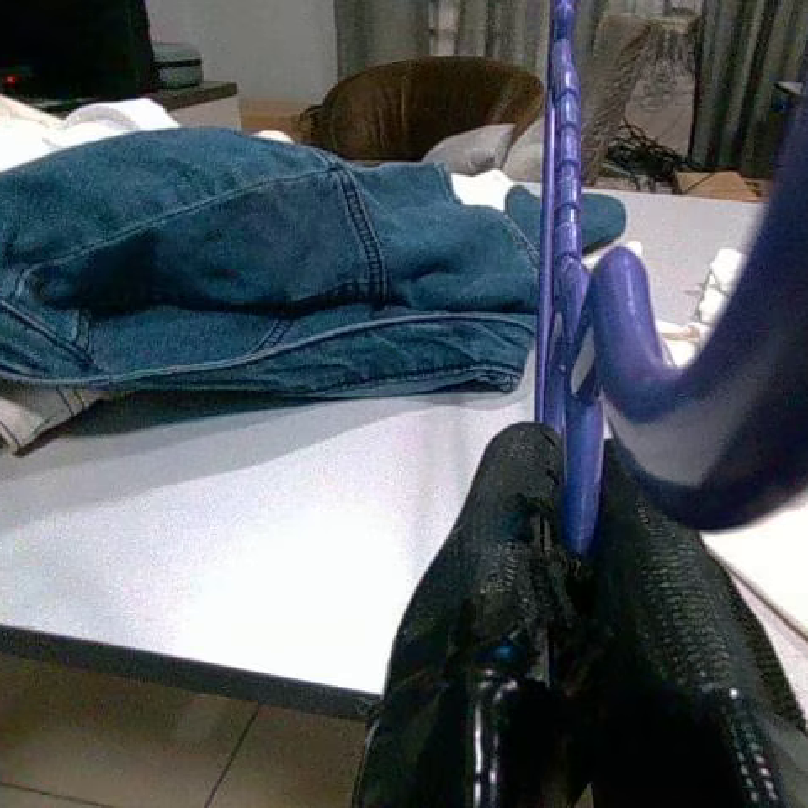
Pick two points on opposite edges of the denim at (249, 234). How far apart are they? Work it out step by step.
Actual span ≈ 12.6 cm
Opposite edges: (244, 388), (253, 139)
Span in the image = √((253 − 244)² + (388 − 139)²) = 249 px
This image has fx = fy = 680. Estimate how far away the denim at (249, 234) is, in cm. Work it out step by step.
Distance = focal length × actual span ÷ span in the image = 680 × 12.6 ÷ 249 = 34.4 cm
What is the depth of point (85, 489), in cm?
28.7
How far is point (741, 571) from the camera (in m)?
0.259
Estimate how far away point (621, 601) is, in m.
0.064
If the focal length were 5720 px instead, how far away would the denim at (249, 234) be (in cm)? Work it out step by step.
Distance = focal length × actual span ÷ span in the image = 5720 × 12.6 ÷ 249 = 289.4 cm
